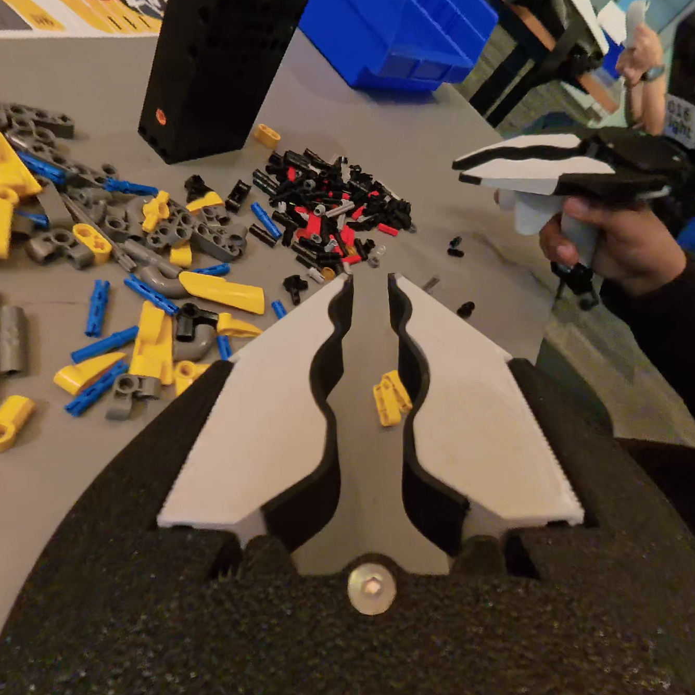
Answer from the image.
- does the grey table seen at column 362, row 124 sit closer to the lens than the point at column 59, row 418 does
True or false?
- False.
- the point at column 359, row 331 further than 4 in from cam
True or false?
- True.
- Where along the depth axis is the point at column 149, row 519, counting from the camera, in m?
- 0.067 m.
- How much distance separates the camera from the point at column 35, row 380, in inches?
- 5.9 in.
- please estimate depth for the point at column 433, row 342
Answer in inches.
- 3.9 in.
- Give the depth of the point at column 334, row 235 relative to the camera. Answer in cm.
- 26.1 cm.
